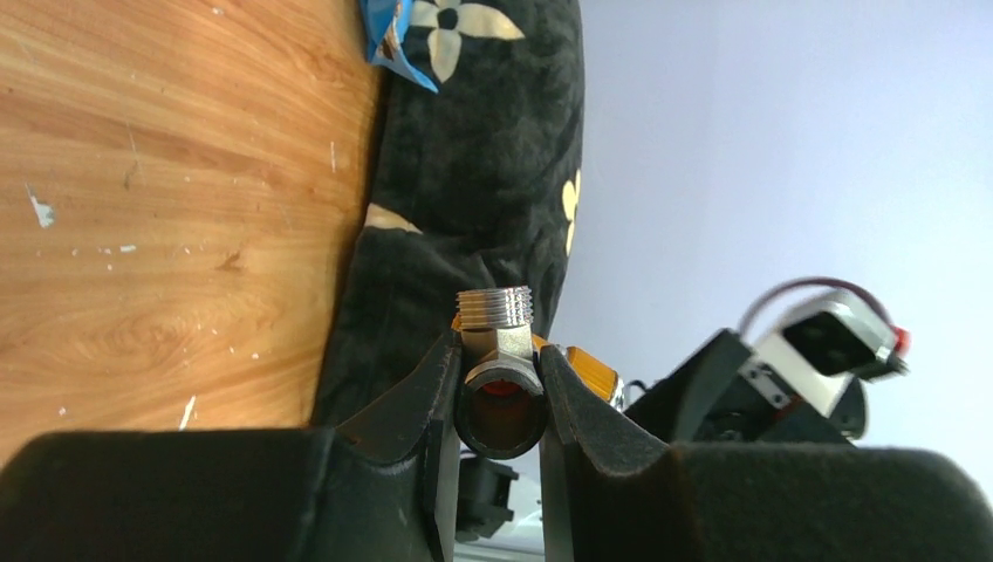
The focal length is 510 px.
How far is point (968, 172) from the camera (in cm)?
77.3
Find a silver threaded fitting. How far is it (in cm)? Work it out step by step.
Position in the image: (494, 309)
Endpoints: (459, 311), (532, 306)
Size in the image = √((532 − 459)² + (311 − 306)²) = 73 px
Actual size ≈ 2.0 cm
Distance = focal length × actual size ÷ size in the image = 510 × 2.0 ÷ 73 = 14.0 cm
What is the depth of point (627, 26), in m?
0.83
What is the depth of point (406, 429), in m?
0.08
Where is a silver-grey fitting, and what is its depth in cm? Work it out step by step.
Position in the image: (501, 415)
Endpoints: (501, 289), (501, 458)
Size in the image = 458 − 289 = 169 px
Actual size ≈ 4.3 cm
Distance = focal length × actual size ÷ size in the image = 510 × 4.3 ÷ 169 = 13.0 cm
